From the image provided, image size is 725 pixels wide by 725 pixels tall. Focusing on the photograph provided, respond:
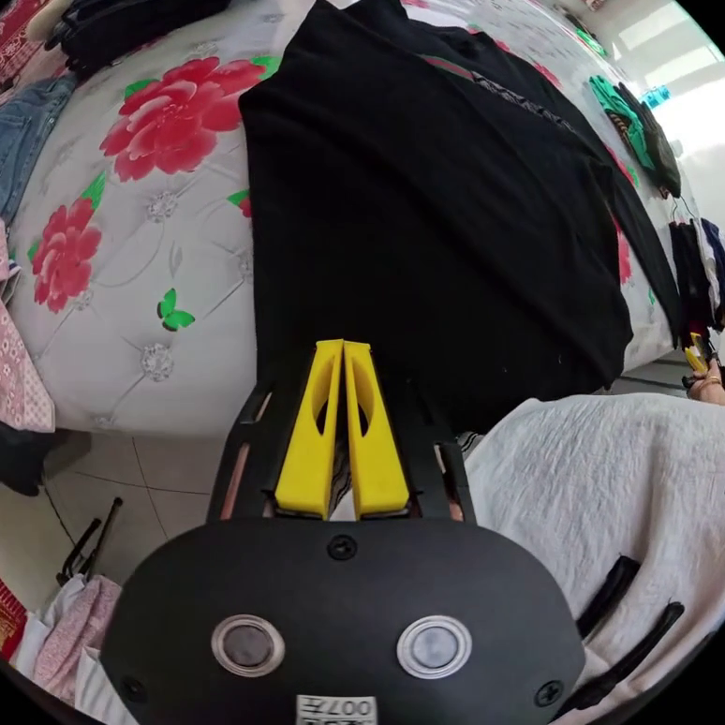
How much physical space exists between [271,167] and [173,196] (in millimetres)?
97

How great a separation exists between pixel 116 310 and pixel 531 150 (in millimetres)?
494

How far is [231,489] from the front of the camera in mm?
62

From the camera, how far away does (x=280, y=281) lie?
190 mm

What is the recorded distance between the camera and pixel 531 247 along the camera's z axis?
0.23m

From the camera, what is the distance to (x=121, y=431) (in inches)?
7.53

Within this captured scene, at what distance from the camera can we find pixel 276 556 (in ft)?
0.15

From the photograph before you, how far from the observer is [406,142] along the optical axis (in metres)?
0.19

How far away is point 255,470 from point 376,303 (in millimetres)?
166

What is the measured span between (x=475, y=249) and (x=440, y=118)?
0.15 meters

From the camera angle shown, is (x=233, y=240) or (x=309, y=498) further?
(x=233, y=240)

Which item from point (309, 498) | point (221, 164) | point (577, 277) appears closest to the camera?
point (309, 498)

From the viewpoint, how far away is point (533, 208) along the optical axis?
8.78 inches

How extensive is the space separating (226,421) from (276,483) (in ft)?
0.55

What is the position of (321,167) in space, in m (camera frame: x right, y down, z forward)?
(-0.033, -0.164, 0.182)

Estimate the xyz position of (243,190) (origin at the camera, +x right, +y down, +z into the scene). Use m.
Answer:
(-0.102, -0.148, 0.182)

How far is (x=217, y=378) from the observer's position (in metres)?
0.19

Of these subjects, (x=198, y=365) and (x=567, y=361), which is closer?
(x=198, y=365)

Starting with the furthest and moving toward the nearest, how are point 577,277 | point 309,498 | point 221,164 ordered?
point 577,277, point 221,164, point 309,498

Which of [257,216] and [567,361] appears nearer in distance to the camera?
[257,216]

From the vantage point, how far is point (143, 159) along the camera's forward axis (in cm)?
15.5

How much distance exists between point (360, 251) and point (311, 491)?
0.18m

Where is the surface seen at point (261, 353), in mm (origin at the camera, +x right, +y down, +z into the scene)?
(-78, -6, 194)
